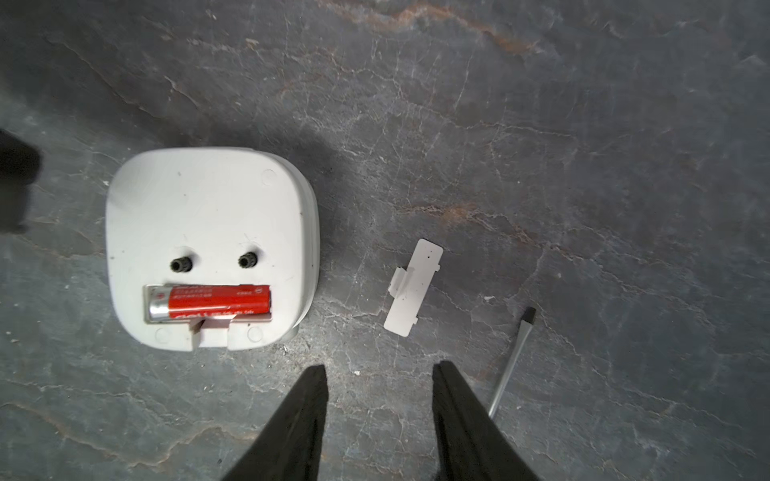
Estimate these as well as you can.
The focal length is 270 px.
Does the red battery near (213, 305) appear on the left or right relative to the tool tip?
Left

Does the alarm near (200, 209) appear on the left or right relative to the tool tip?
Left

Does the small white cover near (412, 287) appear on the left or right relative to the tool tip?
Right

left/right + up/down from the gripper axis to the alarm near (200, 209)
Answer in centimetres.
Left by 8.5cm, up by 4.1cm

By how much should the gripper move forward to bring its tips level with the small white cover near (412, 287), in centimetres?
7.5cm

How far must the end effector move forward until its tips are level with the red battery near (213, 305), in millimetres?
35mm

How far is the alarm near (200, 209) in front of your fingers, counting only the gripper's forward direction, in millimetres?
54mm

